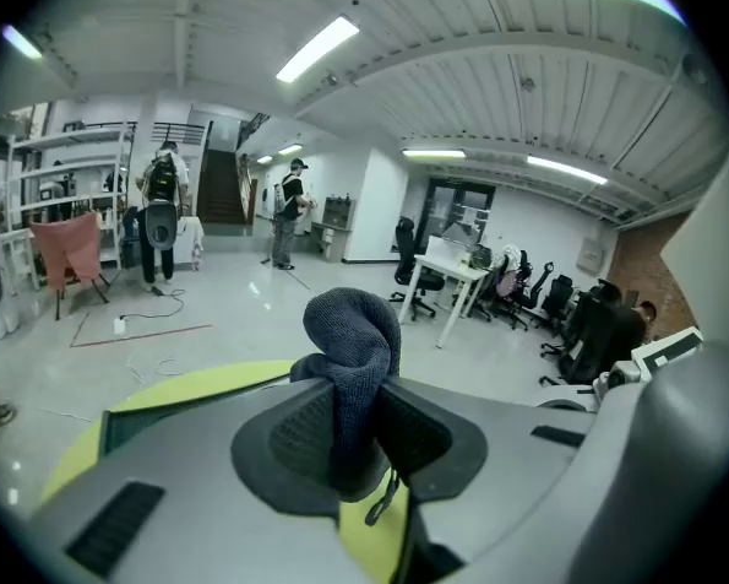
The z-distance from the camera to the surface at (255,296) is 1.8 m.
The z-distance from the camera to the surface at (389,185) is 3.9 m.
The z-distance from the camera to the surface at (292,261) is 3.2 m.
